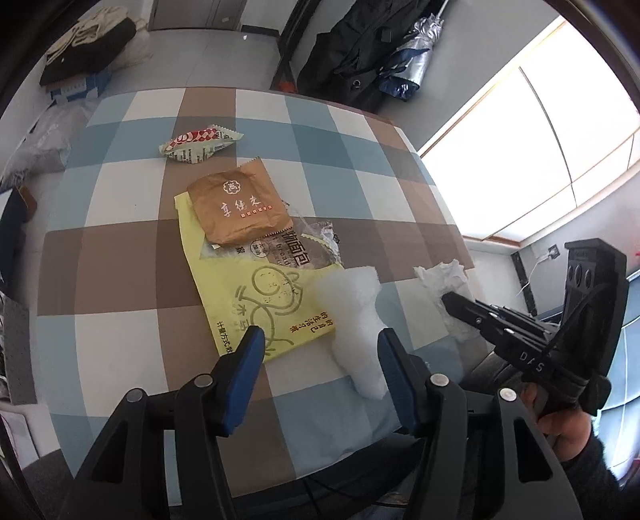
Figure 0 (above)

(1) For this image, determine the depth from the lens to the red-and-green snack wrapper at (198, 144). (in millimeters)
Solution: Approx. 162 mm.
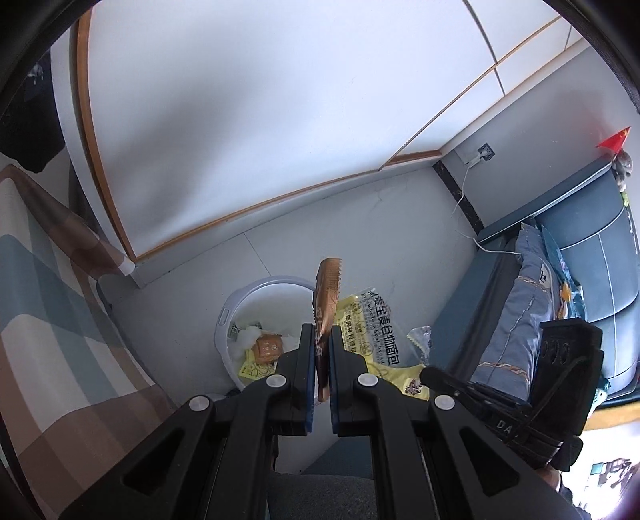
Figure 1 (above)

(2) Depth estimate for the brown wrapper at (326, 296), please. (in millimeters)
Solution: Approx. 119 mm.
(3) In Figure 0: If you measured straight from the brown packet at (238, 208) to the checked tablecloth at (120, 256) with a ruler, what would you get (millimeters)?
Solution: Approx. 90 mm.
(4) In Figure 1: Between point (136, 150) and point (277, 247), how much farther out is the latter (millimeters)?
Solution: Approx. 475 mm.
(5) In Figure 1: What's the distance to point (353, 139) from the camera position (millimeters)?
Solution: Approx. 469 mm.
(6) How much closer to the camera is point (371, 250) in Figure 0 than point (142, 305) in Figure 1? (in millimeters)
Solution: 227 mm.
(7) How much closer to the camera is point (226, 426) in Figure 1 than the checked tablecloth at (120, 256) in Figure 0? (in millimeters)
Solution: 64 mm.
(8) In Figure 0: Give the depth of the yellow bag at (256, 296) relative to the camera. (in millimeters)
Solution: Approx. 150 mm.
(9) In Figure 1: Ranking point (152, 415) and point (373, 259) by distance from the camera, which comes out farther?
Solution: Point (373, 259).
